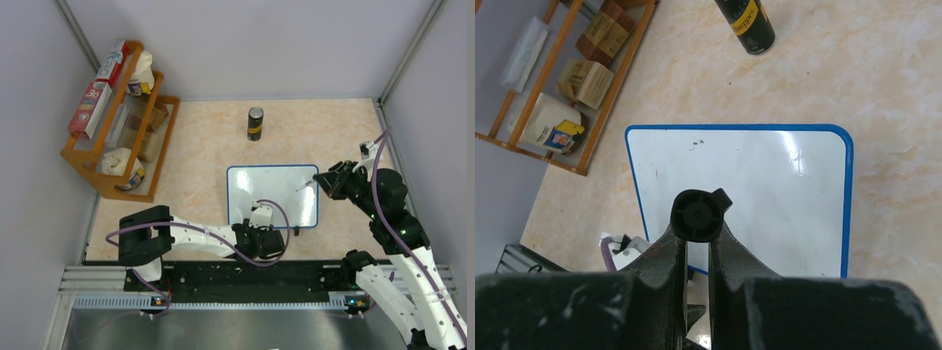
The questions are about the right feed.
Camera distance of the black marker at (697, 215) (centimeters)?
About 9.3 cm

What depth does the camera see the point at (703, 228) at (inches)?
About 3.7 in

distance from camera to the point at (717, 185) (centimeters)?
About 33.4 cm

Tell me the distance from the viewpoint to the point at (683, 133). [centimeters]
About 34.0 cm

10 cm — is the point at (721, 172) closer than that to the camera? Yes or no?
No

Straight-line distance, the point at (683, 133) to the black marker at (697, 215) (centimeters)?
About 25.6 cm

